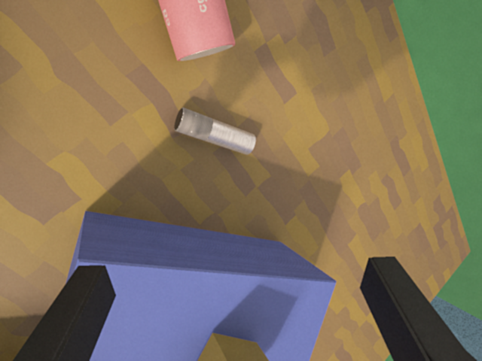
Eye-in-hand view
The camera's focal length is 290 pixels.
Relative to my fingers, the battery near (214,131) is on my left.
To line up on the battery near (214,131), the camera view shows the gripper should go up.
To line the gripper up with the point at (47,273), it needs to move 11 cm to the left.
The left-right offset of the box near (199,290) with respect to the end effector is 2 cm to the left.
